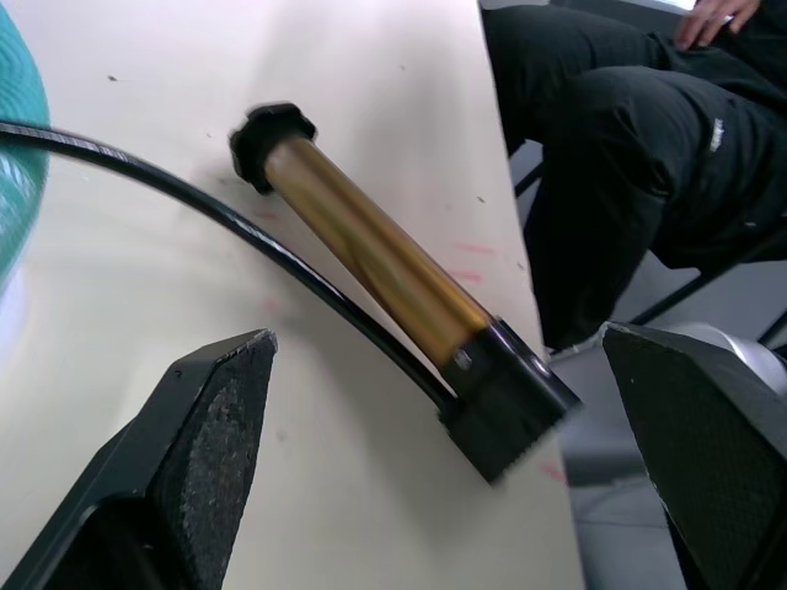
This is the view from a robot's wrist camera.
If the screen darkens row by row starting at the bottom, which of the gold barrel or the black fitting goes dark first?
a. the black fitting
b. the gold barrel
b. the gold barrel

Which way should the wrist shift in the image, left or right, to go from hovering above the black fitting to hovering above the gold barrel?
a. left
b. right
b. right

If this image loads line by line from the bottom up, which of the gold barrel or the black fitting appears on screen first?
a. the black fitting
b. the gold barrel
b. the gold barrel

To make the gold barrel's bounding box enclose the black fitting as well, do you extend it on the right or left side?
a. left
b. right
a. left

